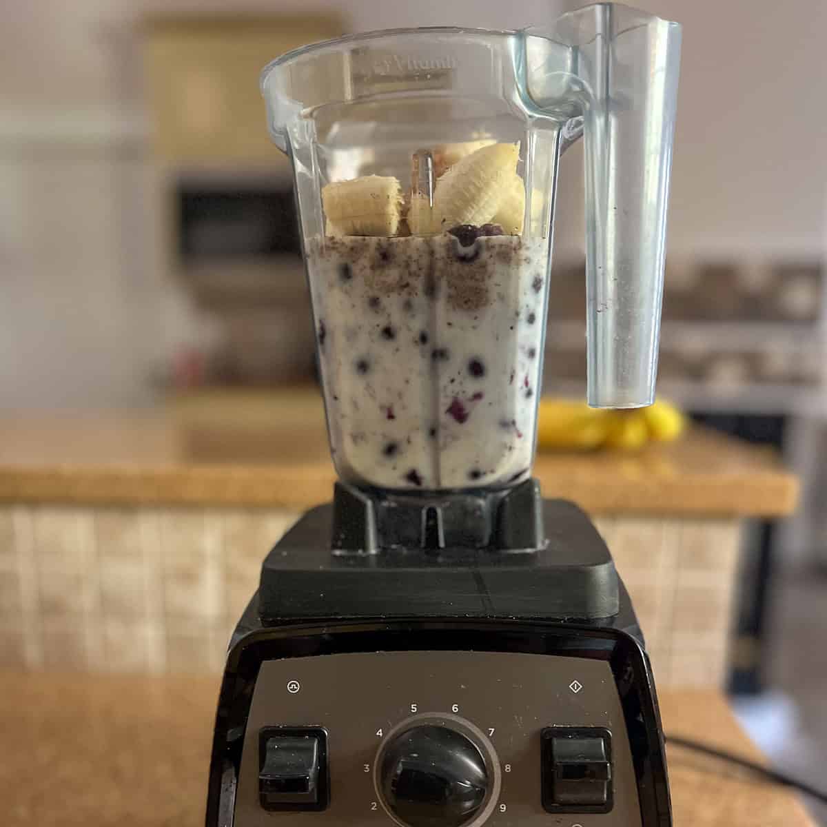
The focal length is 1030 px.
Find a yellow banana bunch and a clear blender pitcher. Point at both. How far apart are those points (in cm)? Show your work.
Yellow banana bunch: pixel (604, 425), depth: about 97.2 cm
Clear blender pitcher: pixel (473, 229), depth: about 48.5 cm
Gap across the image: about 18.1 cm
Depth gap = 97.2 - 48.5 = 48.7 cm
Total distance = sqrt(gap across the image^2 + depth gap^2) = sqrt(18.1^2 + 48.7^2) = 52.0 cm
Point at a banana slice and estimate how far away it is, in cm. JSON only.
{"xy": [474, 187], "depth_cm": 47.7}
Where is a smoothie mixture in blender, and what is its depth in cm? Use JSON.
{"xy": [430, 320], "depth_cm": 49.6}
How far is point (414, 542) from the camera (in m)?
0.504
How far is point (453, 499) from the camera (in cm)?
50.8
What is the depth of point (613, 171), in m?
0.463
